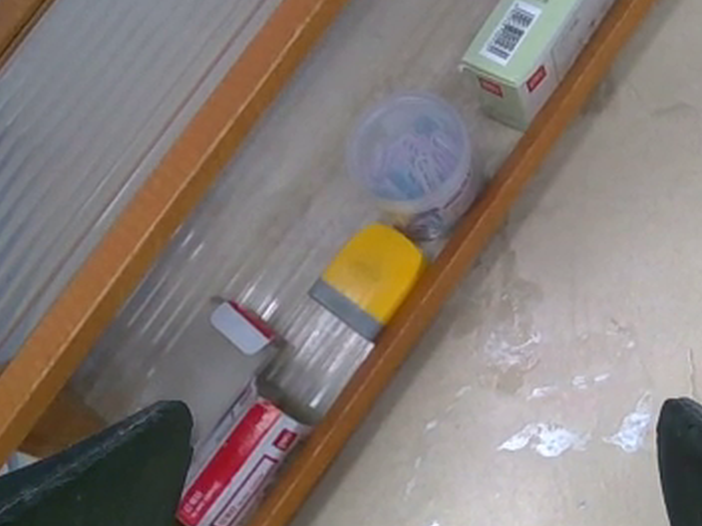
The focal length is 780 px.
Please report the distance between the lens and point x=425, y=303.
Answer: 37.1 cm from the camera.
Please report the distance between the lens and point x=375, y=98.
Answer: 45.2 cm from the camera.
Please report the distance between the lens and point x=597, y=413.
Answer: 34.7 cm from the camera.
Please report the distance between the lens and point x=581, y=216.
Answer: 38.0 cm from the camera.
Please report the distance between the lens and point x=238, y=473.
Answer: 36.9 cm from the camera.
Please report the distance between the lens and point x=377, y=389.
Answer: 37.4 cm from the camera.
